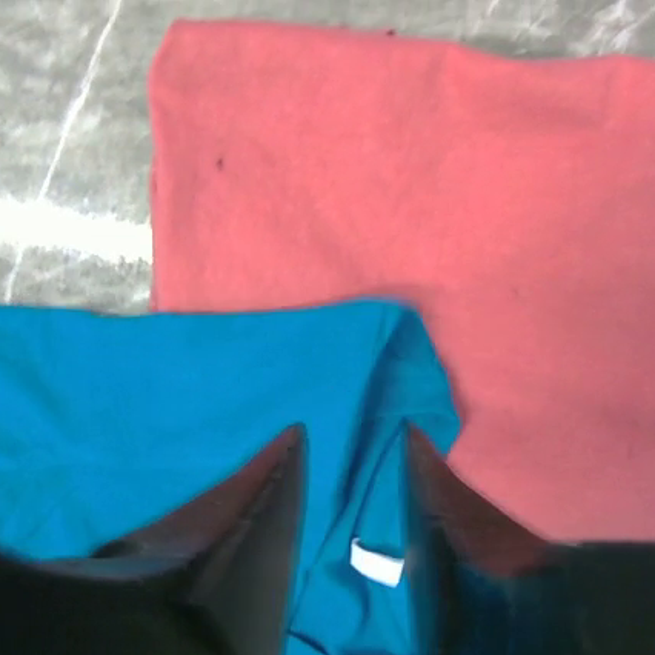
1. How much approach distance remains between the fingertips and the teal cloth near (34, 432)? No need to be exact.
That'd be 8 cm.
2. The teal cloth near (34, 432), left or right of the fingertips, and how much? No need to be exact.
Best guess: 16 cm to the left.
